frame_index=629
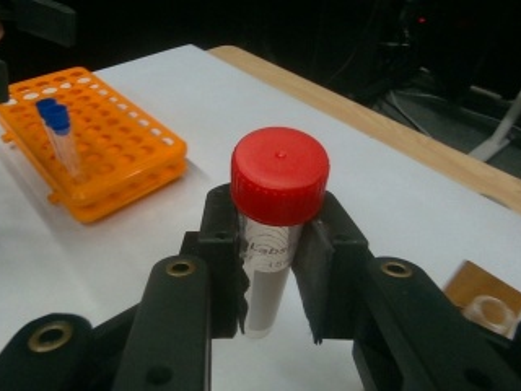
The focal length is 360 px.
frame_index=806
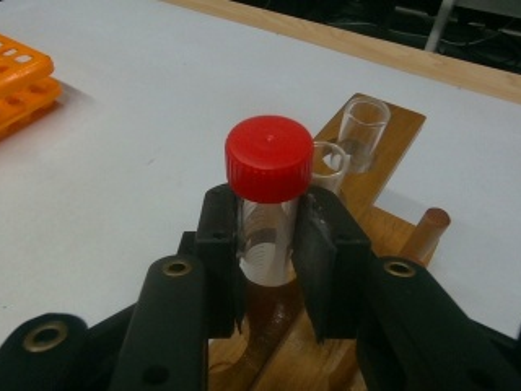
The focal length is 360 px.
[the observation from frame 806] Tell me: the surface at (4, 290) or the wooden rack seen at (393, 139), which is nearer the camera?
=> The wooden rack seen at (393, 139).
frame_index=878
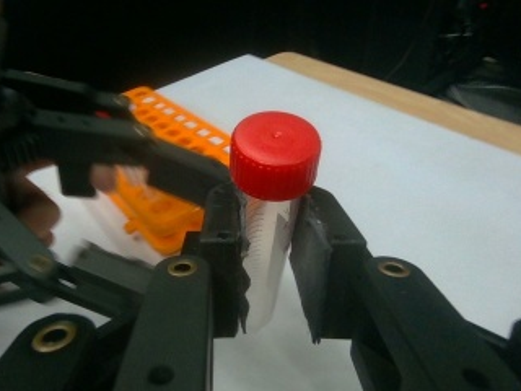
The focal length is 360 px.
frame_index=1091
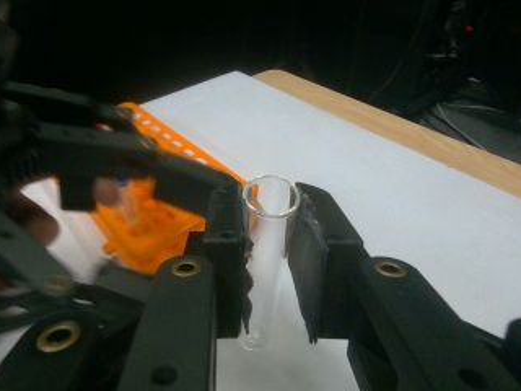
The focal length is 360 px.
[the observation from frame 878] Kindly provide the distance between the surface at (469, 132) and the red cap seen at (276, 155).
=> 46.7cm.
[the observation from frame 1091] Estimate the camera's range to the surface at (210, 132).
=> 48.7cm.
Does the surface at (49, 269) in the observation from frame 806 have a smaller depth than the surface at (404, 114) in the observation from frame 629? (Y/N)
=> Y.
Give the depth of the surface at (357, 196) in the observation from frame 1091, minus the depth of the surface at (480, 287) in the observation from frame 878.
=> 11.3cm.
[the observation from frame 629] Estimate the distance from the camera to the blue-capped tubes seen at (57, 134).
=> 25.9cm.
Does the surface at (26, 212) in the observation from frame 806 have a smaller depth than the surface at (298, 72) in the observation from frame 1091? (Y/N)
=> Y.
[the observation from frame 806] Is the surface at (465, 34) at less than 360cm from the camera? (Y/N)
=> Y.
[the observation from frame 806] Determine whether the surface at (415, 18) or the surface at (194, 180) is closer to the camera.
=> The surface at (194, 180).
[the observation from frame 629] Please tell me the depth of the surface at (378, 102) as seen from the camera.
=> 186.5cm.
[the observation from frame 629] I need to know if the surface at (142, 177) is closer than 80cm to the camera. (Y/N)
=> Y.
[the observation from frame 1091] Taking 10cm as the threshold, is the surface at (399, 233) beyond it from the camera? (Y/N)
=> Y.
